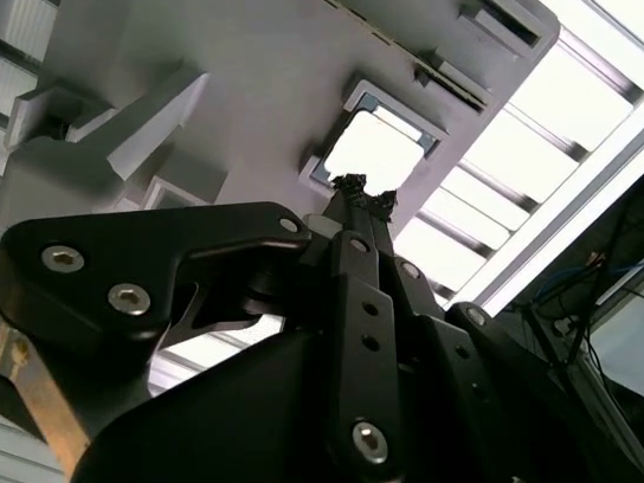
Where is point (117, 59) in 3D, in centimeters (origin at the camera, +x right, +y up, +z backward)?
(-10.6, 9.4, -24.2)

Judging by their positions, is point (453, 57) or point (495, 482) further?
point (453, 57)

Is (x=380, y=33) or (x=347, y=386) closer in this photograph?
(x=347, y=386)

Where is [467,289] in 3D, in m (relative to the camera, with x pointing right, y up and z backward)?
(0.100, -0.033, -0.324)

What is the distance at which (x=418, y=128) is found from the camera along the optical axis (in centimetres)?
24.8

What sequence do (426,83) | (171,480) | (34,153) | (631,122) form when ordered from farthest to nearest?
1. (631,122)
2. (426,83)
3. (34,153)
4. (171,480)

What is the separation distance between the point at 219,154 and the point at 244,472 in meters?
0.228

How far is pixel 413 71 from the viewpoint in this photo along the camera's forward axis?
0.243 m

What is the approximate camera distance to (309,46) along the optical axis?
0.779 ft

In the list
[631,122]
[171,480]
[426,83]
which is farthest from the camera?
[631,122]

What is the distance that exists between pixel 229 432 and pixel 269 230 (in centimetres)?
5.3

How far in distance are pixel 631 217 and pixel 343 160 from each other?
122.8cm

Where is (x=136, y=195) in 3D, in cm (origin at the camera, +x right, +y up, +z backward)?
(-11.2, 2.8, -28.3)

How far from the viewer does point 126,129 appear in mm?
159

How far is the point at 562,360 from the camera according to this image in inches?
41.59

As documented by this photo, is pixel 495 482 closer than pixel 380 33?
Yes

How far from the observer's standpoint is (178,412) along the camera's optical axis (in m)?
0.063

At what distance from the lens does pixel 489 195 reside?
11.33 inches

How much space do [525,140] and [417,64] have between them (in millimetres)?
80

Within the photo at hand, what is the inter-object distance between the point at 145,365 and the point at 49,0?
238 millimetres

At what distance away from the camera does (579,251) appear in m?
1.286

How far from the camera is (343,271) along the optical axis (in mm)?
105

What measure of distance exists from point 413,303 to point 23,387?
80mm
